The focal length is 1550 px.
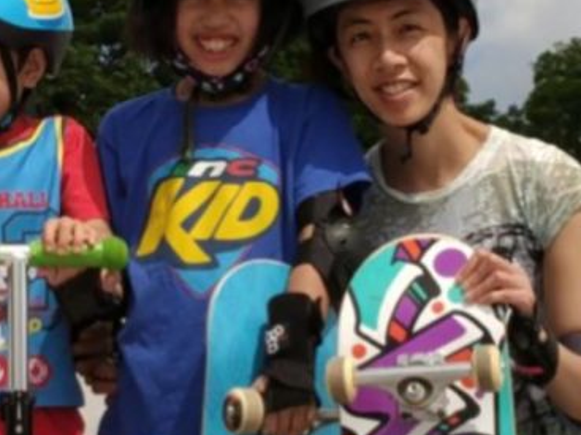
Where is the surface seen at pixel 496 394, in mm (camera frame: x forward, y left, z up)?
(3031, -387, -336)

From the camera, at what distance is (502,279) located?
295 cm

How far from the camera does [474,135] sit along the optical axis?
336 centimetres

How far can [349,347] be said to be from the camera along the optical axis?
10.1 feet

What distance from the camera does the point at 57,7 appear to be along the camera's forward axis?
3.50m

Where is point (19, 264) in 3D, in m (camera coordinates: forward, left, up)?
(2.88, 0.51, -0.09)

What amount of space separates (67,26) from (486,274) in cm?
121

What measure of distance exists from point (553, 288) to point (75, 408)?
3.37 ft

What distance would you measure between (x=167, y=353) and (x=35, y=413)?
0.30 meters

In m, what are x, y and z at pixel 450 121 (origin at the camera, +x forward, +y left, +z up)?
(3.35, -0.34, 0.21)

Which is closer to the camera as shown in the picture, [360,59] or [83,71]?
[360,59]

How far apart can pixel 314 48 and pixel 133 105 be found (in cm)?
43

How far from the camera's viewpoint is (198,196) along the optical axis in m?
3.28

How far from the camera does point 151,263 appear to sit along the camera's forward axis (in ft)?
10.7

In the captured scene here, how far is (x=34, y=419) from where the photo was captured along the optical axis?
3.18 m

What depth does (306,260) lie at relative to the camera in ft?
10.6

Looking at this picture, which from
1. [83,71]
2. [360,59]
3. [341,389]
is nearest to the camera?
[341,389]

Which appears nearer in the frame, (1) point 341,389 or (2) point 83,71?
(1) point 341,389

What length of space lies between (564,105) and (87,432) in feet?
78.4

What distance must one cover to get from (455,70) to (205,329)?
2.62ft

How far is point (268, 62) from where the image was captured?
349 cm

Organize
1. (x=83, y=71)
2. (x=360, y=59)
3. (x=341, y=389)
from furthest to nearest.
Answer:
(x=83, y=71), (x=360, y=59), (x=341, y=389)

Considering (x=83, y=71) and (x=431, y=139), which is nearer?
(x=431, y=139)
